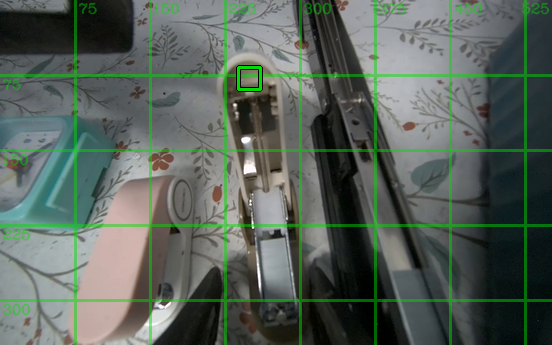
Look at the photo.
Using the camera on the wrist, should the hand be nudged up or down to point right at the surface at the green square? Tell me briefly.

Needs to go up.

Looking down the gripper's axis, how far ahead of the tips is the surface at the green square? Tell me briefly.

0.7cm from the fingertips.

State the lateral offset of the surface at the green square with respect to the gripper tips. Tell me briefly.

Looks like 0.4cm to the left.

